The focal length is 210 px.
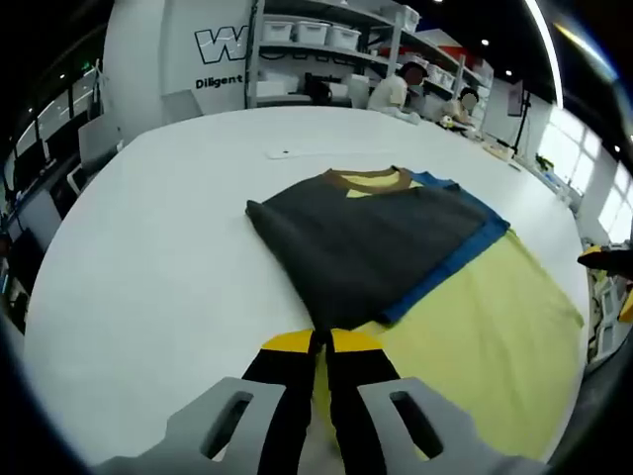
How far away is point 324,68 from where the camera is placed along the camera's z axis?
2017 mm

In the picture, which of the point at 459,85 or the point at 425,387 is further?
the point at 459,85

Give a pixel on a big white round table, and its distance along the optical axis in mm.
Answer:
(149, 247), 156 mm

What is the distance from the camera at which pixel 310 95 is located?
68.11 inches

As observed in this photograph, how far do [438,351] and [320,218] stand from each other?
154 millimetres

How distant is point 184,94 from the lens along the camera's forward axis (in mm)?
1182

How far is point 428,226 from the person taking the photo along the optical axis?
20.9 cm

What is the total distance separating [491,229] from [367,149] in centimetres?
27.8

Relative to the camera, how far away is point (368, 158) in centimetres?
35.4

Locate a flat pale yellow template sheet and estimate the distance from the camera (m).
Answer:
(485,336), 0.119 m

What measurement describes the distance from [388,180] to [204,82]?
2431 millimetres

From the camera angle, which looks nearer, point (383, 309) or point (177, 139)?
point (383, 309)

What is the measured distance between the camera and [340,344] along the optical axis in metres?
0.089

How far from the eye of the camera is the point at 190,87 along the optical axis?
1.477 meters

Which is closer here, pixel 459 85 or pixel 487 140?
pixel 487 140

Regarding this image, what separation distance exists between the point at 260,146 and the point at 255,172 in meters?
0.115

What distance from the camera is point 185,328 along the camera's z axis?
112mm

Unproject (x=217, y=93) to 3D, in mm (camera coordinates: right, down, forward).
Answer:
(-1142, -1582, 1694)

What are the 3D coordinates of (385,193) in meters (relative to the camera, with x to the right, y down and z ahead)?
(0.080, -0.056, 0.252)
